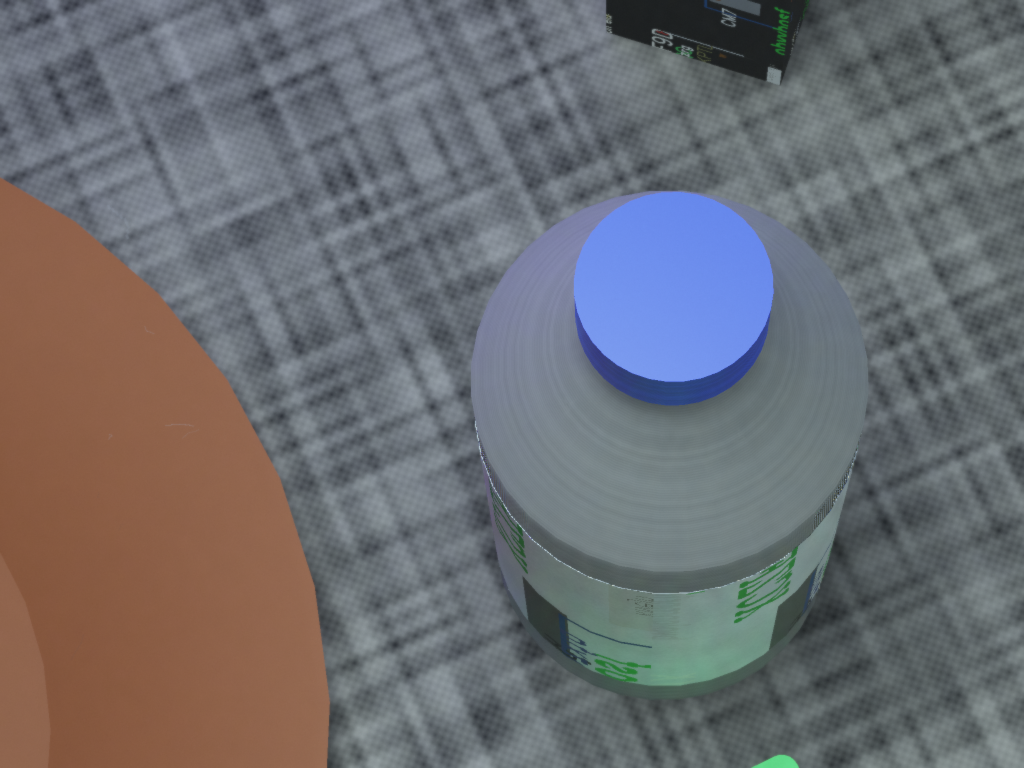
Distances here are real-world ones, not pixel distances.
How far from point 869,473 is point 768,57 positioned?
87mm

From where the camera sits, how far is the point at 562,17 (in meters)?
0.670

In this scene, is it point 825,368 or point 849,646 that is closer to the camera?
point 825,368

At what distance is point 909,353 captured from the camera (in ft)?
2.122

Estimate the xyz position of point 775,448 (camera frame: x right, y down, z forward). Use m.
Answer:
(0.042, 0.010, 0.510)

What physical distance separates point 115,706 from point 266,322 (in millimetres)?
85

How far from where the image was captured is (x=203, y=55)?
2.198 feet

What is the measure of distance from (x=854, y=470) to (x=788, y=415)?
13.4 cm

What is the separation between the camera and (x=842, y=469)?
20.64 inches

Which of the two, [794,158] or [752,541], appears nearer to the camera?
[752,541]

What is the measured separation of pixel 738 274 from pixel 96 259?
198 millimetres

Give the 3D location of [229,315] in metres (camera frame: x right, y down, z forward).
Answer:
(-0.057, -0.014, 0.654)

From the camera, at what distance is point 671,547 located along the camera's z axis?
0.518 metres

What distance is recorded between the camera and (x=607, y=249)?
0.485 metres

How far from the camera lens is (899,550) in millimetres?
635

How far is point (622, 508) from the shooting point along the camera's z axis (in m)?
0.513

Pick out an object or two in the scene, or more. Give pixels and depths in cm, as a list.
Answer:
- bottle (667, 438): 50.1 cm

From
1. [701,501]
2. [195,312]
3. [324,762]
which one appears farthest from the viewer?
[195,312]
